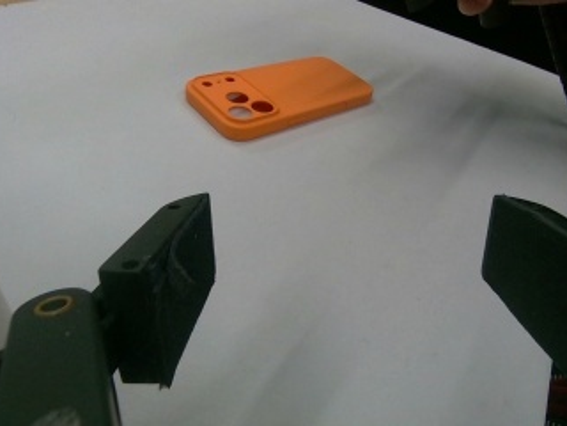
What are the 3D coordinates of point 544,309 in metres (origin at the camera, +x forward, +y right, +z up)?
(0.078, 0.056, -0.021)

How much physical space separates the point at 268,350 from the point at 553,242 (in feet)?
0.404

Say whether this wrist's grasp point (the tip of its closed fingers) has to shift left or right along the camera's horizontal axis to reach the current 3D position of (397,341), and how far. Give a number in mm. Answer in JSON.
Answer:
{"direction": "right", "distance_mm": 37}

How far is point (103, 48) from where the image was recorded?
336 mm

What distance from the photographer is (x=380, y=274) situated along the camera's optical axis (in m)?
0.205

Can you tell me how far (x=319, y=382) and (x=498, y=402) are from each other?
0.082 meters

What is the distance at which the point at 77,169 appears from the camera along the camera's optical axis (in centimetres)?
23.0

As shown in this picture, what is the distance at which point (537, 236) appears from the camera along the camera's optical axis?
0.080 metres

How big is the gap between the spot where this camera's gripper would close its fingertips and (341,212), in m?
0.125

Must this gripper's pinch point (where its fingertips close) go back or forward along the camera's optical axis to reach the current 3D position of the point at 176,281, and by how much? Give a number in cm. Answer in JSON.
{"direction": "back", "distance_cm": 3.3}

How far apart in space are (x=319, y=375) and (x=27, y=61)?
0.314 meters

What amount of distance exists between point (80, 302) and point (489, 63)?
52.0 centimetres

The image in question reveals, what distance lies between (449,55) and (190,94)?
1.069ft

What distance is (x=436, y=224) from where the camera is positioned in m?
0.239

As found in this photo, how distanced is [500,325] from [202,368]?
0.150 m

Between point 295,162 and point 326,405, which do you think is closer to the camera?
point 326,405

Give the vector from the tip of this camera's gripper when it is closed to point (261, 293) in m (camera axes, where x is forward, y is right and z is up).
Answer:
(0.077, -0.028, -0.037)

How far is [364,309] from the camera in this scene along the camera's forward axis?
0.188 m

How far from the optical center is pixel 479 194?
268mm

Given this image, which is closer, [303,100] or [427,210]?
[427,210]

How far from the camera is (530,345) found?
7.30 inches

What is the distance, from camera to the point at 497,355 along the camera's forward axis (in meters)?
0.179

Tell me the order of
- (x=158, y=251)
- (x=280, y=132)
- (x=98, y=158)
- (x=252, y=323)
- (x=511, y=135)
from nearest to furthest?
(x=158, y=251)
(x=252, y=323)
(x=98, y=158)
(x=280, y=132)
(x=511, y=135)

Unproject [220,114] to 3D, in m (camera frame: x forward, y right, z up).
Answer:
(0.271, -0.043, 0.068)

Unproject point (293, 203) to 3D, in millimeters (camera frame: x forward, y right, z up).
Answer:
(235, 6, 6)

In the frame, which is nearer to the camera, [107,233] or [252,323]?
[252,323]

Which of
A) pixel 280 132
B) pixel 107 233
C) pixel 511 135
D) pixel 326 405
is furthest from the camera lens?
pixel 511 135
